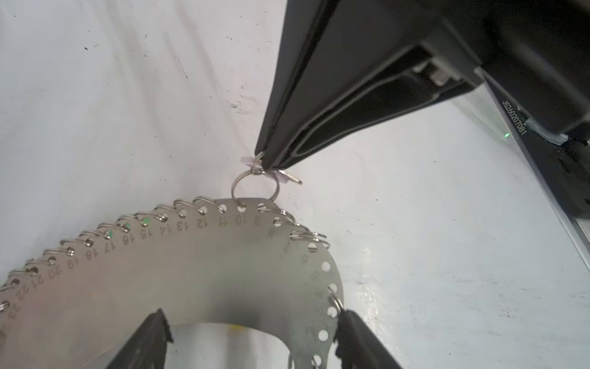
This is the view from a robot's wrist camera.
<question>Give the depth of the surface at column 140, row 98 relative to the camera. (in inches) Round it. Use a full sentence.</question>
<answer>The surface at column 140, row 98 appears at a camera distance of 9in.</answer>
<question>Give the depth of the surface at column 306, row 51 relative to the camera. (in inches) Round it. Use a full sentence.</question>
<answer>The surface at column 306, row 51 appears at a camera distance of 3in.</answer>
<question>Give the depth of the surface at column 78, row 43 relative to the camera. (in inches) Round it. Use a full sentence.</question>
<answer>The surface at column 78, row 43 appears at a camera distance of 9in.</answer>
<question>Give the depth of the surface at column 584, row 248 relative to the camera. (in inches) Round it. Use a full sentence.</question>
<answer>The surface at column 584, row 248 appears at a camera distance of 11in.</answer>
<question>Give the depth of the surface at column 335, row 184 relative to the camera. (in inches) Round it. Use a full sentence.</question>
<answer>The surface at column 335, row 184 appears at a camera distance of 9in.</answer>
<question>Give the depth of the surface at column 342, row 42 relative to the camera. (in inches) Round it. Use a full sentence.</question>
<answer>The surface at column 342, row 42 appears at a camera distance of 3in.</answer>
